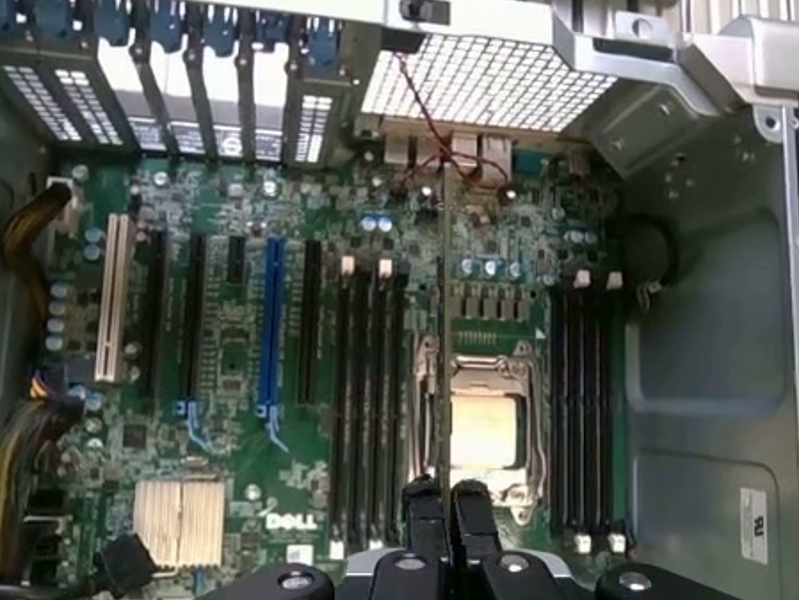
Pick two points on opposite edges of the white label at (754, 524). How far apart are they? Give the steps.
Actual span: about 3.0 cm
Edges: (754, 490), (754, 559)
Apparent span = 559 - 490 = 69 px
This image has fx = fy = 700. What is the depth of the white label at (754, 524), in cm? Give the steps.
Depth = focal length * actual span / apparent span = 700 * 3.0 / 69 = 30.4 cm
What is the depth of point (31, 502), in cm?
34.5
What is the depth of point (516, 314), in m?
0.402
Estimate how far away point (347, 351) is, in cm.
38.5
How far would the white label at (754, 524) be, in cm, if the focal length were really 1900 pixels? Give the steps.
Depth = focal length * actual span / apparent span = 1900 * 3.0 / 69 = 82.6 cm
